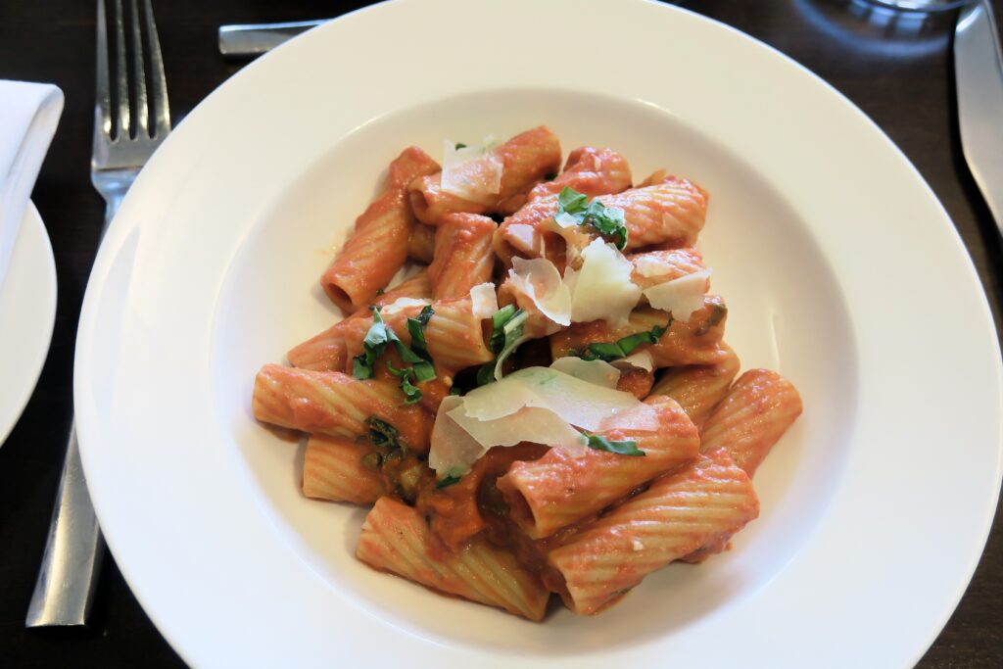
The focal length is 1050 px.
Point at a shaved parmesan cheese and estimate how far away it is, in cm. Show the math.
Position in the image: (533, 414)
Endpoints: (432, 436), (646, 405)
Size in the image = sqrt((646 - 432)^2 + (436 - 405)^2) = 216 px
Real size: about 5.6 cm
Depth = focal length * real size / size in the image = 1050 * 5.6 / 216 = 27.2 cm
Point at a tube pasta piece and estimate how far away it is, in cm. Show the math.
Position in the image: (637, 207)
Endpoints: (495, 241), (705, 207)
Size in the image = sqrt((705 - 495)^2 + (241 - 207)^2) = 213 px
Real size: about 6.1 cm
Depth = focal length * real size / size in the image = 1050 * 6.1 / 213 = 30.1 cm
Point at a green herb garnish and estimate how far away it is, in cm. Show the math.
Position in the image: (622, 344)
Endpoints: (571, 354), (671, 324)
Size in the image = sqrt((671 - 571)^2 + (354 - 324)^2) = 104 px
Real size: about 2.9 cm
Depth = focal length * real size / size in the image = 1050 * 2.9 / 104 = 29.3 cm
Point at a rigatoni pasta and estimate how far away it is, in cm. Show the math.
Position in the image: (528, 379)
Endpoints: (347, 243), (733, 532)
Size in the image = sqrt((733 - 347)^2 + (532 - 243)^2) = 482 px
Real size: about 12.9 cm
Depth = focal length * real size / size in the image = 1050 * 12.9 / 482 = 28.1 cm
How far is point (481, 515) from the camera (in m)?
0.28
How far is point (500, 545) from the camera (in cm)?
28.1
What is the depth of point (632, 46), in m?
0.34
